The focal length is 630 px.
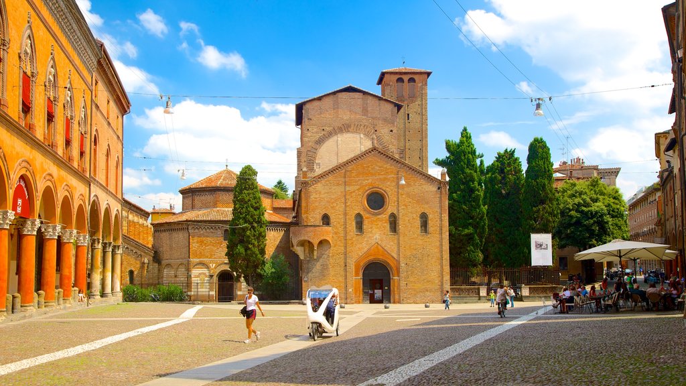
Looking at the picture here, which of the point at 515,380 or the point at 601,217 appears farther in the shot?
the point at 601,217

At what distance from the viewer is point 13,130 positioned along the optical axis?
1712cm

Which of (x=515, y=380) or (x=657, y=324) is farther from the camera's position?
(x=657, y=324)

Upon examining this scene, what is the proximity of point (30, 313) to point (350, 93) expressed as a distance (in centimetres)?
3602

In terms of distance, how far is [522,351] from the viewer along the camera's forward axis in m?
12.5

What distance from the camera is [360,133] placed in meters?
51.2

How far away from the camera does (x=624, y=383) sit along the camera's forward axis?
336 inches

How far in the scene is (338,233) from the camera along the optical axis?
135 ft

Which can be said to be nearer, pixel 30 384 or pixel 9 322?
pixel 30 384

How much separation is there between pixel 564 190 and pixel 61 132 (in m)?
48.7

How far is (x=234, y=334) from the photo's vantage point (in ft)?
58.0

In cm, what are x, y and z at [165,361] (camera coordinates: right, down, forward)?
(-346, 328, 1219)

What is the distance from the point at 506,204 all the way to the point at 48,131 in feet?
110

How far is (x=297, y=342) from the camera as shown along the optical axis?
1609 centimetres

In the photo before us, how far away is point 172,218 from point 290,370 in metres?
39.0

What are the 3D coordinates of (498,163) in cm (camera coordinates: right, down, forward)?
(1195, -230, 4828)

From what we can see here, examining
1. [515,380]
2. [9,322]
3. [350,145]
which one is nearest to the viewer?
[515,380]

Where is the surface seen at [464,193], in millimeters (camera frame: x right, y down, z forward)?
(8645, 24, 44562)

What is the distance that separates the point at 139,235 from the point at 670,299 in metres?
45.2

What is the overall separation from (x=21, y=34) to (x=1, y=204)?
4.88 meters

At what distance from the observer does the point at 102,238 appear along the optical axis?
3275 centimetres

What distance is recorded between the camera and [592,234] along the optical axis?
57031 mm

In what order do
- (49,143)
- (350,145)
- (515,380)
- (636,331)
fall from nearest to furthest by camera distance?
(515,380), (636,331), (49,143), (350,145)
